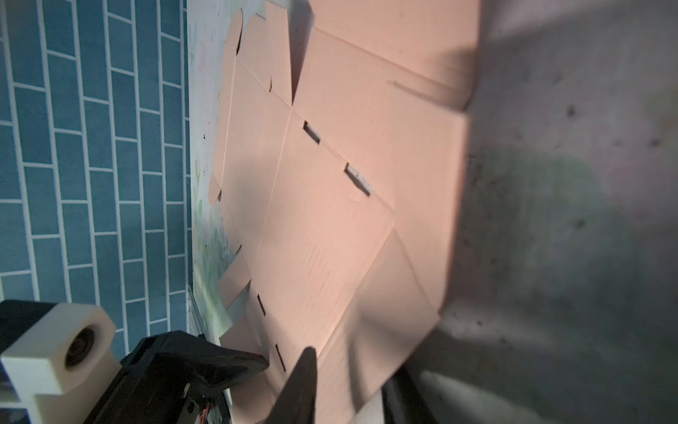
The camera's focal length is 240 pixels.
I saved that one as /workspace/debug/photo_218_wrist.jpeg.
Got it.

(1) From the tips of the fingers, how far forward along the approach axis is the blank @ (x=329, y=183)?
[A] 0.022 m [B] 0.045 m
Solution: [B]
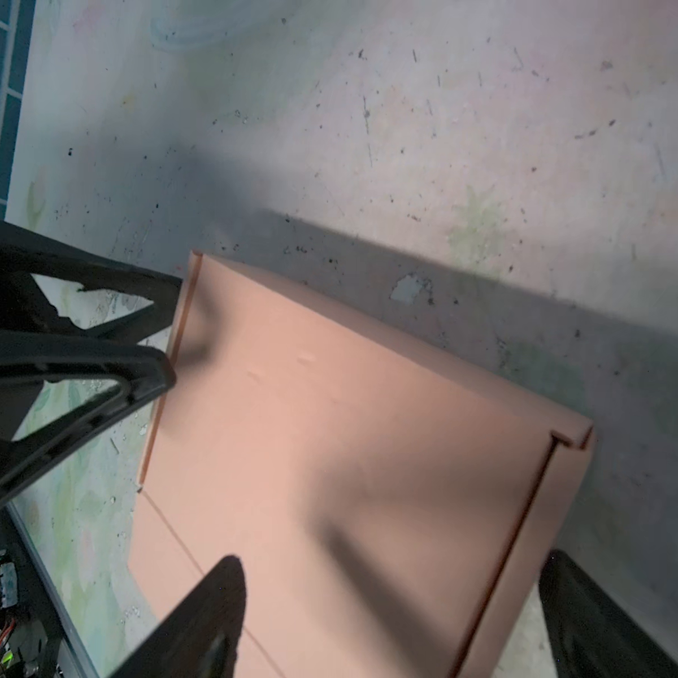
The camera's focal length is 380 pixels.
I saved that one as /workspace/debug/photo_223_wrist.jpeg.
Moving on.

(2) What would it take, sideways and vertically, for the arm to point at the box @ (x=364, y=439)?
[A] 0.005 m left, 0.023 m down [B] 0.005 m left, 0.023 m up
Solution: [B]
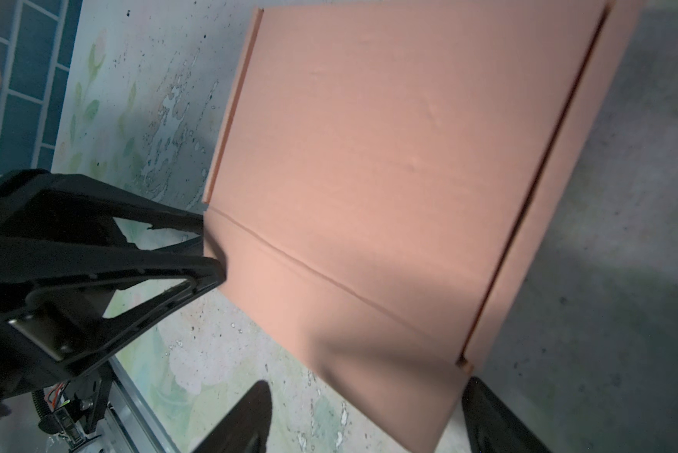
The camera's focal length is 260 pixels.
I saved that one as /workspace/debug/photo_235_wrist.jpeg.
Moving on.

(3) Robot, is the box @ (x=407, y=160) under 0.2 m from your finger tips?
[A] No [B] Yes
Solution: [B]
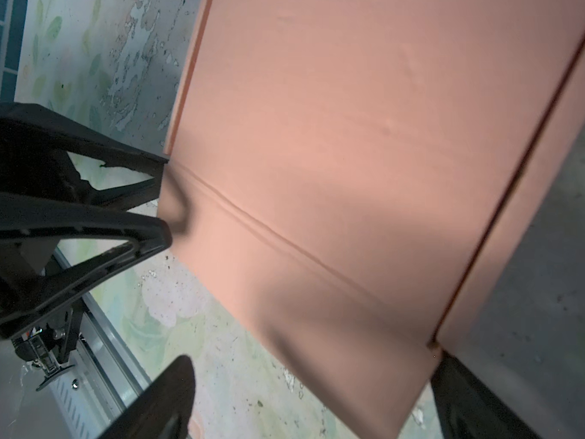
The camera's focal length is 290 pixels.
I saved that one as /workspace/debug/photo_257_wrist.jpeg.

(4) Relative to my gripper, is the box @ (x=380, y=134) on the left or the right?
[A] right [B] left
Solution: [A]
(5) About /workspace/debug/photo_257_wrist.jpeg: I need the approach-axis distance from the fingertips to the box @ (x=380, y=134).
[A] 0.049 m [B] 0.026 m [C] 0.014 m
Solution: [B]
